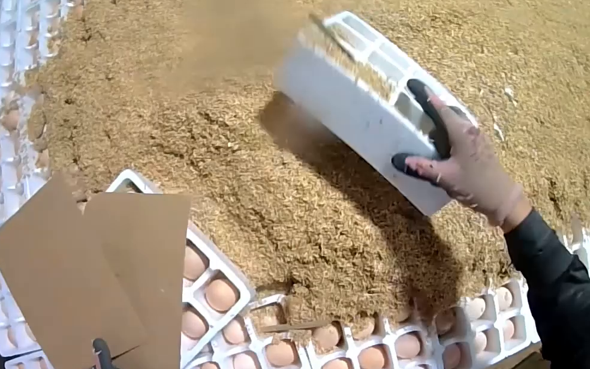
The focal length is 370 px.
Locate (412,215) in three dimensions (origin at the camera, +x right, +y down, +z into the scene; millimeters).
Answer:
(162, 38, 485)

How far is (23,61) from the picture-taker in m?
0.59

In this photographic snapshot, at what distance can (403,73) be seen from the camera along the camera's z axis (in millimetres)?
443

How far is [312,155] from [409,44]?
277 millimetres

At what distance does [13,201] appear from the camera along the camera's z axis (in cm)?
54.3

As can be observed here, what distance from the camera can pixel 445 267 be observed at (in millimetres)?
472

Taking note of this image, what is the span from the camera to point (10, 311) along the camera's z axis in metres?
0.51

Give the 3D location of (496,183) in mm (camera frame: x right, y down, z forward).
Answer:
(197, -7, 321)

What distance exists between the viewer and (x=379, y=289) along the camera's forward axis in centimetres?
47.6

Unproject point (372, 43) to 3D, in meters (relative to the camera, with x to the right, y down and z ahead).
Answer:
(0.106, -0.188, 0.459)

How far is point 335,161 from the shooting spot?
0.50m

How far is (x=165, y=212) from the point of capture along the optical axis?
0.39 metres

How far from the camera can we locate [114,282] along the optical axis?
38.8 cm
